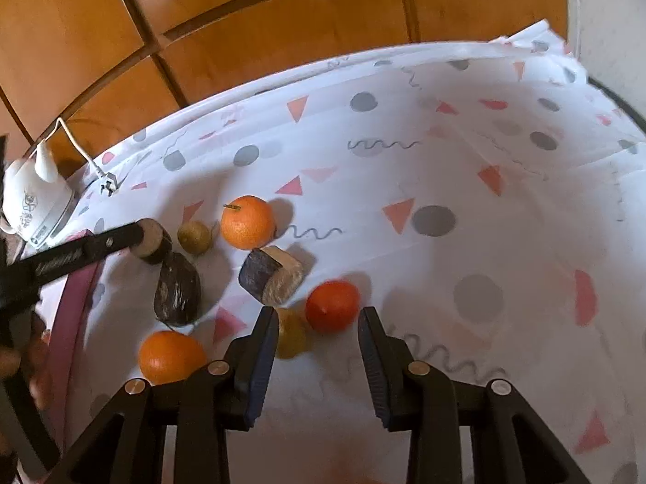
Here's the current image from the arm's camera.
The distance from the red tomato at (333,306) to the tan round fruit at (291,336) is 27 millimetres.
The width of the red tomato is 31 millimetres.
Comparing the small pear-like fruit at (194,235) with the red tomato, the object at greater depth is the small pear-like fruit.
Of the tan round fruit at (291,336) and the dark oval fruit at (178,289), the one nearer the lens is the tan round fruit.
The depth at the dark wedge is 149 millimetres.
